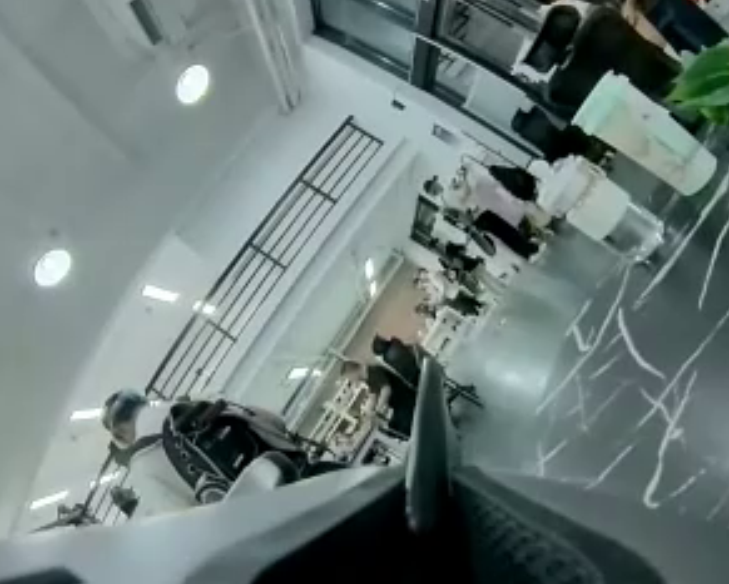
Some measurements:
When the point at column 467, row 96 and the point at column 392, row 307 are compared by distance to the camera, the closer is the point at column 467, row 96.
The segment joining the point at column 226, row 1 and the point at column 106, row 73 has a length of one hundred seventy-five centimetres.
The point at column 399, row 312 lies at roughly five hundred forty-five centimetres from the camera.
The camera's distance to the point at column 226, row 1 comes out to four hundred three centimetres.
